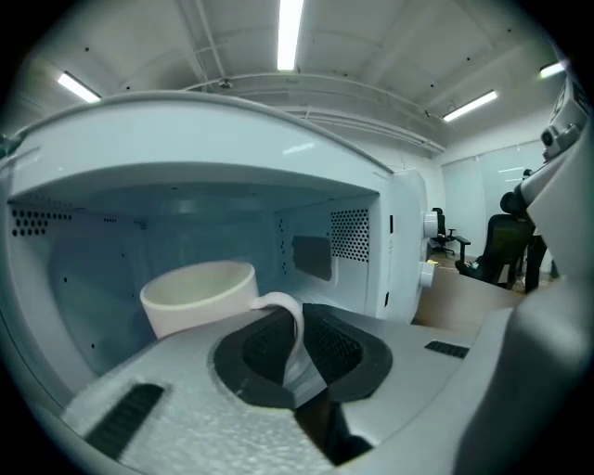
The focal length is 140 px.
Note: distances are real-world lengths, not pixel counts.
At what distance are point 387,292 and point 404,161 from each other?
3.90 metres

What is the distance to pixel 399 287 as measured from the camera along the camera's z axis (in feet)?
0.53

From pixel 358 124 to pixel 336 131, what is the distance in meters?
0.49

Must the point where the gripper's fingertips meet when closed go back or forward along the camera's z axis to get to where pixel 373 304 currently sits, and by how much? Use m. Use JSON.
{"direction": "forward", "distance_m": 0.045}

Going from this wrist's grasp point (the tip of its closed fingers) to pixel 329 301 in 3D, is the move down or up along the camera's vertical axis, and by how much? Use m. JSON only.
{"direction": "down", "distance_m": 0.057}

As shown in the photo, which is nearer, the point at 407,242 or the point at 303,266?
the point at 407,242

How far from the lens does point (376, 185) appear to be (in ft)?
0.42

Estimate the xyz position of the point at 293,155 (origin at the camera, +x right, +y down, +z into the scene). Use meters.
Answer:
(-0.002, -0.048, 0.077)

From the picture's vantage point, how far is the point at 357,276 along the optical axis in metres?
0.17

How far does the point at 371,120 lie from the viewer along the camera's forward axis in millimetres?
1882

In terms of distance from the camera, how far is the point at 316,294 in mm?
241

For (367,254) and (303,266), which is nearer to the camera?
(367,254)

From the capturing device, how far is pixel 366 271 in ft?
0.53

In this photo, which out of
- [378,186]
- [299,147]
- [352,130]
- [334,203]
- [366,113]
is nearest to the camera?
[299,147]

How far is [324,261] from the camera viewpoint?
22.1 cm

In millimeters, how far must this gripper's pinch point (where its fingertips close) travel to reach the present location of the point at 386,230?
119

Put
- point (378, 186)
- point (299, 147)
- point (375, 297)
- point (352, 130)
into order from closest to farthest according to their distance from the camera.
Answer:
point (299, 147), point (378, 186), point (375, 297), point (352, 130)

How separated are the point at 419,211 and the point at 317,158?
153 millimetres

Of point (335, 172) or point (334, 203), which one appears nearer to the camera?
point (335, 172)

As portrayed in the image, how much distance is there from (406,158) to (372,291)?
4.07 metres

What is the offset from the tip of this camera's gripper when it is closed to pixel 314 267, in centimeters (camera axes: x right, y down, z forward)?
(2.3, 0.4, 13.4)

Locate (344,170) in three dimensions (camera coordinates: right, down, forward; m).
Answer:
(0.037, -0.051, 0.100)

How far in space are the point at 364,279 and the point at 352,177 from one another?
0.13 m

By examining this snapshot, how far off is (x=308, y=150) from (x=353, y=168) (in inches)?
1.74

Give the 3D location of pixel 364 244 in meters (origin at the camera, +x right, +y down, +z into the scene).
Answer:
(0.084, 0.011, 0.164)

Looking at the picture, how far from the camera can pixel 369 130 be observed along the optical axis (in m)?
2.12

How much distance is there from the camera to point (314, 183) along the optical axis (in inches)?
4.04
